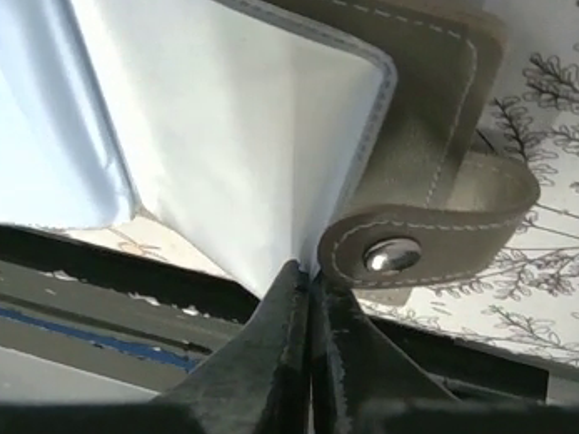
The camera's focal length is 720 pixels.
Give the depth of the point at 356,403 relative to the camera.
77 mm.
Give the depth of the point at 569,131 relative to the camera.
125 mm.
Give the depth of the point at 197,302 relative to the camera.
257 mm.
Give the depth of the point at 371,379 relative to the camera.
86 mm.
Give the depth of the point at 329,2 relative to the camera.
110 mm.
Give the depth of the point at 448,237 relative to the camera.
133 mm.
